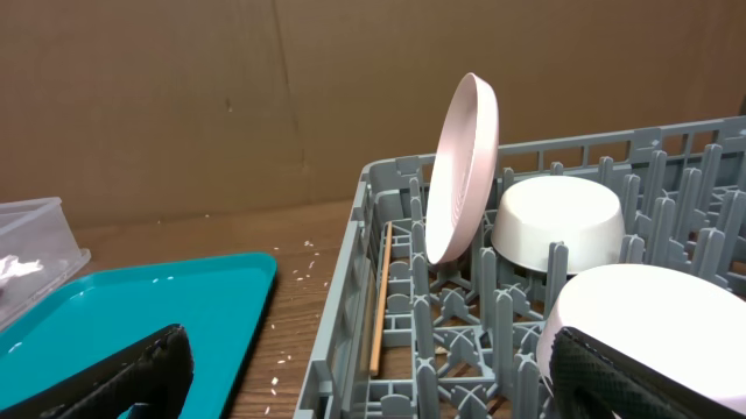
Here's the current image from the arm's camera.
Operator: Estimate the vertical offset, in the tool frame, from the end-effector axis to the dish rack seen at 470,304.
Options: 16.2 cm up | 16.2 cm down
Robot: 16.2 cm down
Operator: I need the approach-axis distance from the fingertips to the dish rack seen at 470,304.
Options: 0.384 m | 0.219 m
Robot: 0.219 m
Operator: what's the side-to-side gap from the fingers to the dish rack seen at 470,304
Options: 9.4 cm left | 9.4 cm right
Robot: 9.4 cm right
